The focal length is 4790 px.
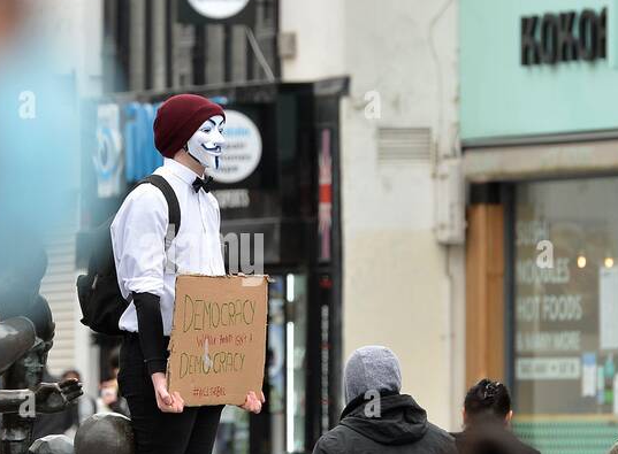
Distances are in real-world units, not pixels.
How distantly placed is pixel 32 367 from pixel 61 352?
34.5 meters

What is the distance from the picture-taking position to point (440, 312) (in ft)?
141

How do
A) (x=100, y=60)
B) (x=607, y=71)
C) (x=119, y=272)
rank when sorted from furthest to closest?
1. (x=607, y=71)
2. (x=119, y=272)
3. (x=100, y=60)

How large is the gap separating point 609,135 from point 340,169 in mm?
4498

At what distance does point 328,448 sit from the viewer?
16.7m

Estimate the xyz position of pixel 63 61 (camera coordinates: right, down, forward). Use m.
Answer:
(-0.16, -0.11, 3.07)

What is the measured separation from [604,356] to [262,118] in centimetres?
553

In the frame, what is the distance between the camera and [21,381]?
13035mm

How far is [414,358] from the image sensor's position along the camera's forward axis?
141 feet

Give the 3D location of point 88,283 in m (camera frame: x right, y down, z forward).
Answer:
(-0.44, 0.11, 9.60)

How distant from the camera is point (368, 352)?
1729cm

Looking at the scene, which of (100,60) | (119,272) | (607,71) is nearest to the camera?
(100,60)

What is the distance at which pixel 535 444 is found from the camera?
4075 centimetres

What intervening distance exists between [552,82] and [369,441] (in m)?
24.1

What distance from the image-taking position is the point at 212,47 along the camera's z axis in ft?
152

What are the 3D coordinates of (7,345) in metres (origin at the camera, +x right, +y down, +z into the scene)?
(-0.33, 0.13, 5.18)

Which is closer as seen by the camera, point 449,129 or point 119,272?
point 119,272

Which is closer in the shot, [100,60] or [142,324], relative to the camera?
[100,60]

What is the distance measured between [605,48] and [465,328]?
388 centimetres

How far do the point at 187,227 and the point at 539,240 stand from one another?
92.9ft

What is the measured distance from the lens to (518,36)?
4140 cm

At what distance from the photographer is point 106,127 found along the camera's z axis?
3890 millimetres
